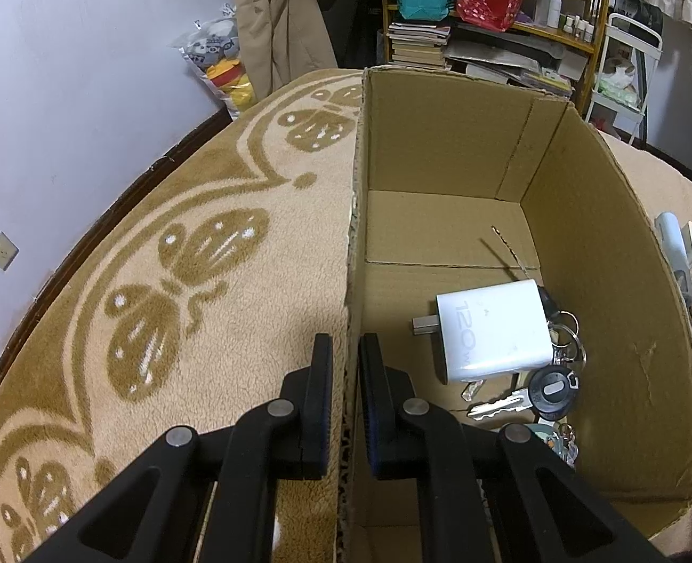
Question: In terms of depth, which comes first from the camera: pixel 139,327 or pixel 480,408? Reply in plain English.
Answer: Pixel 480,408.

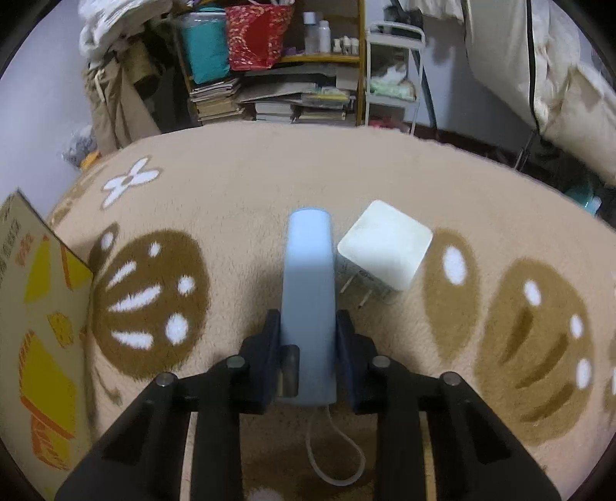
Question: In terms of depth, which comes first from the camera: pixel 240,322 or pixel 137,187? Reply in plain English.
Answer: Pixel 240,322.

